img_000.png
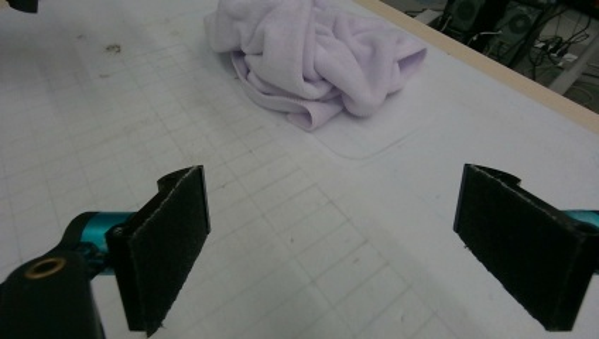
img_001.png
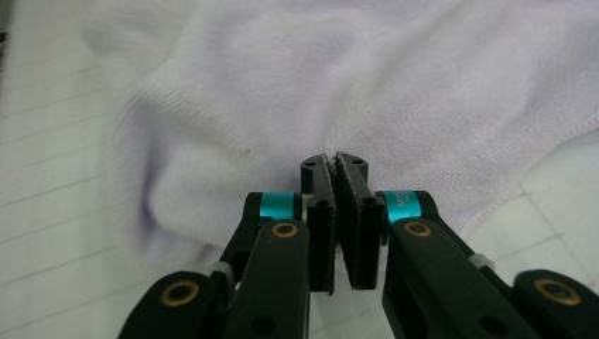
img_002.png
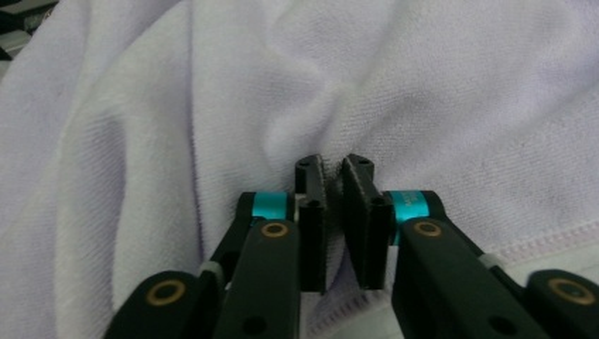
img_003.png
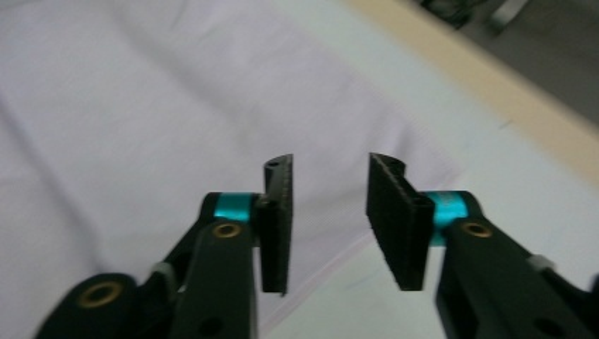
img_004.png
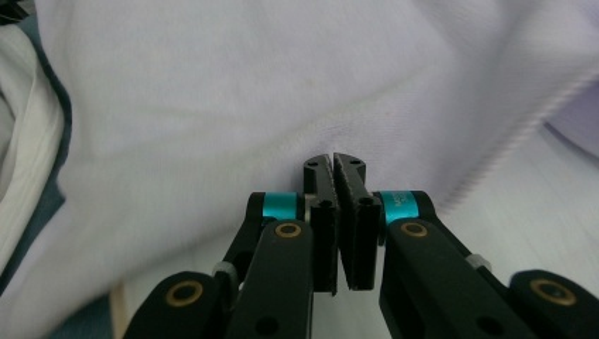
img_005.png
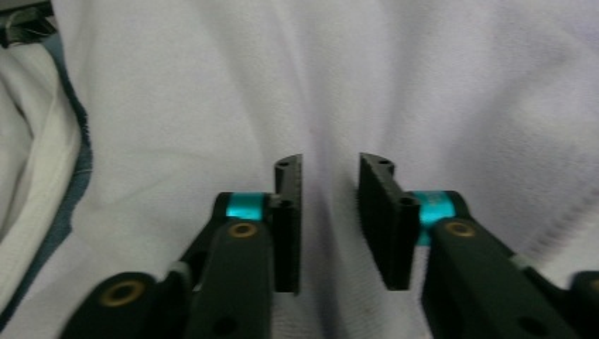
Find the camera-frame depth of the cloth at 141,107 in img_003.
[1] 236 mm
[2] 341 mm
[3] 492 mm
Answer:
1
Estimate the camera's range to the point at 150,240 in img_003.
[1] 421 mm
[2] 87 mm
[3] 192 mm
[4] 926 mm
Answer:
3
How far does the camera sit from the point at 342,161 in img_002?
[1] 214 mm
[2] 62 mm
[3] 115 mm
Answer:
3
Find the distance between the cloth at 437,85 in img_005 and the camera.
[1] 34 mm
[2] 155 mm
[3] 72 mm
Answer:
2
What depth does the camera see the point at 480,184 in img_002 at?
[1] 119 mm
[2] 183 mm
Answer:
1
